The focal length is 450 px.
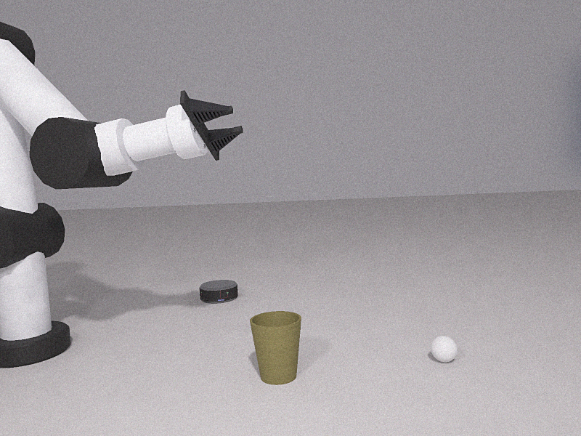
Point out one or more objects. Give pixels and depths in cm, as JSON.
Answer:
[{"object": "cup", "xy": [277, 345], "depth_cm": 57.0}, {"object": "ball", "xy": [444, 349], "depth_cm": 61.2}, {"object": "can", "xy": [218, 291], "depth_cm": 97.6}]

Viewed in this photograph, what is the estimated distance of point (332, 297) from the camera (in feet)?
3.232

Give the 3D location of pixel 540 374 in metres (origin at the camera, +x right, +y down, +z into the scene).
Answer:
(0.320, 0.200, 0.575)

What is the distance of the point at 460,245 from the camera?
62.19 inches

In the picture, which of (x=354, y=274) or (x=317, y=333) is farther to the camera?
(x=354, y=274)

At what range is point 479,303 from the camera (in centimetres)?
89.1

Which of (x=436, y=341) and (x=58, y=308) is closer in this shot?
(x=436, y=341)

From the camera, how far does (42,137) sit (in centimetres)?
59.6

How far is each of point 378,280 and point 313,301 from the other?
23.4 centimetres

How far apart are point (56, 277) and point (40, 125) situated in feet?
2.973

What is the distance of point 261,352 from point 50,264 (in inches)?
51.59

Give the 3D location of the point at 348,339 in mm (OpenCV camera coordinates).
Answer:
(94, 197, 729)

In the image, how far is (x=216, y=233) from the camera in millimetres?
2283

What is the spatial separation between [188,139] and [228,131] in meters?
0.063

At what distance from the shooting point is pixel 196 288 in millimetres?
1126

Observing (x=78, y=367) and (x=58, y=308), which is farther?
(x=58, y=308)

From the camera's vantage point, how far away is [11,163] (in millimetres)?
689

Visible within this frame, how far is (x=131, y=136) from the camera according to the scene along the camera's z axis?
1.981ft
